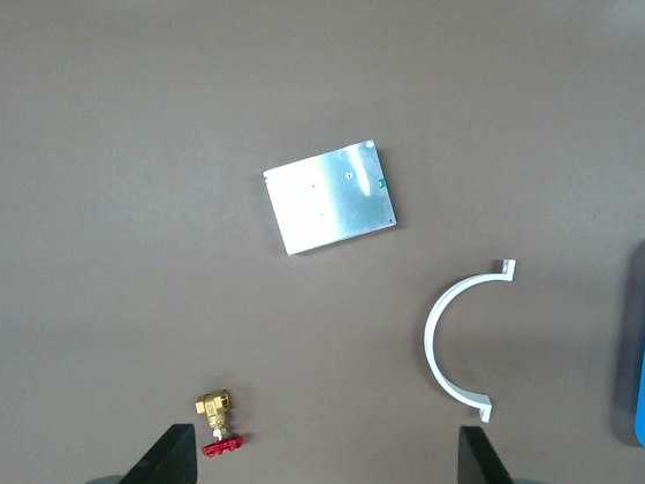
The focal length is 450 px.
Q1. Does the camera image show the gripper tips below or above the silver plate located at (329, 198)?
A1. below

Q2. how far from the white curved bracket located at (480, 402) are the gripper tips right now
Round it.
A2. 42 centimeters

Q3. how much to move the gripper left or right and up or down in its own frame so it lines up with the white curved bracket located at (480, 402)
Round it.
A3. 16 centimeters right / 12 centimeters down

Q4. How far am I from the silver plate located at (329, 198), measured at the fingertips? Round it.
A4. 38 centimeters

